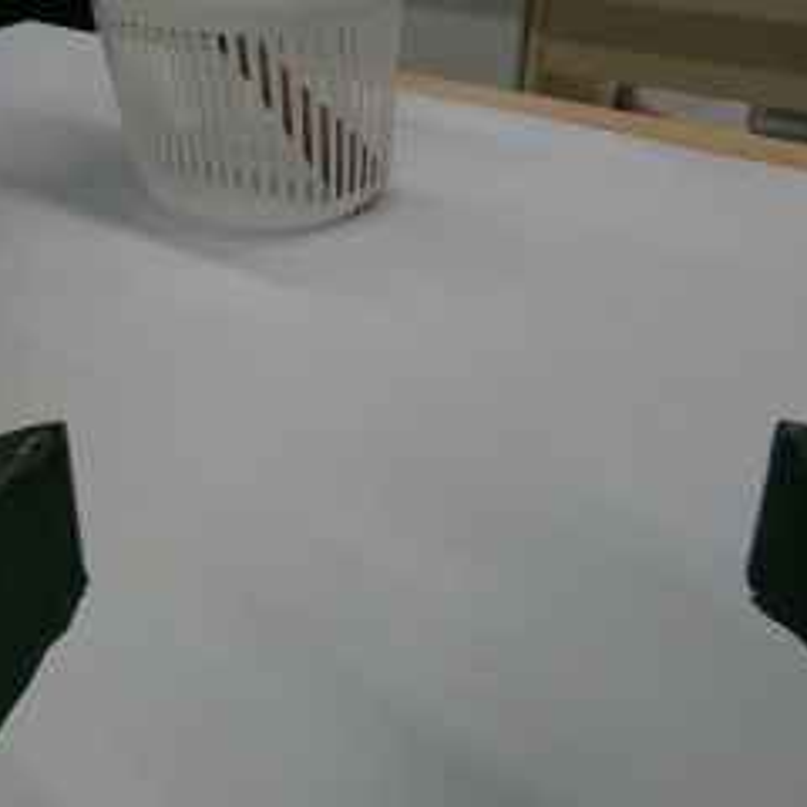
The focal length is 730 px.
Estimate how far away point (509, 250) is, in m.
0.310
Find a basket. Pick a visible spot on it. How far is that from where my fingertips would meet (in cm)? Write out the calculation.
Where the fingertips would meet: at (405, 459), depth ≈ 11.2 cm
Basket: at (253, 79), depth ≈ 27.5 cm
Ahead = object depth - fingertip depth = 27.5 - 11.2 = 16.3 cm
Right of the fingertips ≈ -4.4 cm
Down from the fingertips ≈ -13.2 cm
Straight-line distance = sqrt(ahead^2 + right^2 + down^2) = sqrt(16.3^2 + (-4.4)^2 + (-13.2)^2) = 21.4 cm
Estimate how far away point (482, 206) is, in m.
0.341
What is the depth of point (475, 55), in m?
1.450
